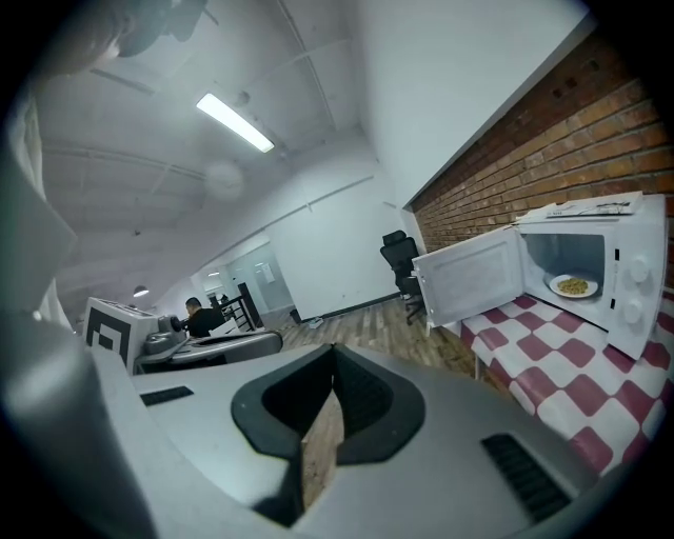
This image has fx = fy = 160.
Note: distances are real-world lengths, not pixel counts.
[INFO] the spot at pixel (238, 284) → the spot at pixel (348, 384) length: 4.02 m.
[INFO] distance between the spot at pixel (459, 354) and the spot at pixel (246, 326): 3.80 m.
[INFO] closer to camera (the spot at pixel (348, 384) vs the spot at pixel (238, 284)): The spot at pixel (348, 384).
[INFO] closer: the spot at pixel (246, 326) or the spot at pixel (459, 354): The spot at pixel (459, 354).
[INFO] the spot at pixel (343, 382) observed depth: 0.08 m.
